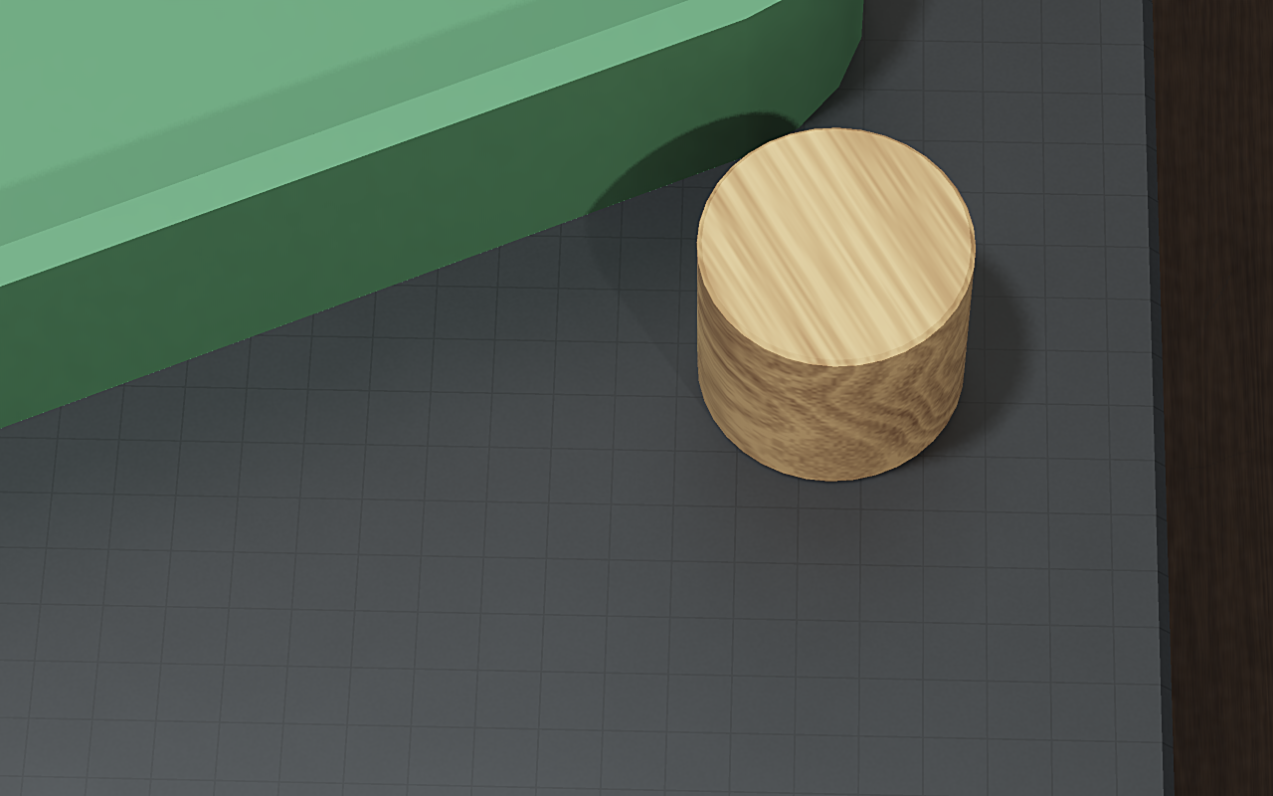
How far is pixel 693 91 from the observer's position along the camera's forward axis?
81.0 centimetres

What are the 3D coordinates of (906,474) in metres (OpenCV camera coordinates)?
(0.046, 0.013, 0.804)

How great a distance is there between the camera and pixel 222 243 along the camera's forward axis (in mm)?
790

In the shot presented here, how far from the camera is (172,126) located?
2.746ft

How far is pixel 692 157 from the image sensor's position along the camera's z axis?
829 mm

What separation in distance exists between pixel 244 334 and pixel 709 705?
107 mm

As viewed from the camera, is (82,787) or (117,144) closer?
(82,787)

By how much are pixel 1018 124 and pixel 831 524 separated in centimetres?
8.7

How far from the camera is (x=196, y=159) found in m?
0.834

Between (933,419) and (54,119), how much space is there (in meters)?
0.167

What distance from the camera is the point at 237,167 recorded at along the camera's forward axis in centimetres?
78.5

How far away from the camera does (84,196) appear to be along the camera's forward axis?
0.830 meters

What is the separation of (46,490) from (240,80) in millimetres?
86

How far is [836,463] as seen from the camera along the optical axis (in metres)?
0.797

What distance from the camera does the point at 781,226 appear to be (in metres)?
0.781

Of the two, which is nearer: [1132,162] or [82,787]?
[82,787]

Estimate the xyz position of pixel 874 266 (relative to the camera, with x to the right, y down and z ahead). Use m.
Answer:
(0.039, -0.022, 0.777)

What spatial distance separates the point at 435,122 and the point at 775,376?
0.072 m

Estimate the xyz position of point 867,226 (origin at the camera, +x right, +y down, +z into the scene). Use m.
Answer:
(0.038, -0.028, 0.781)
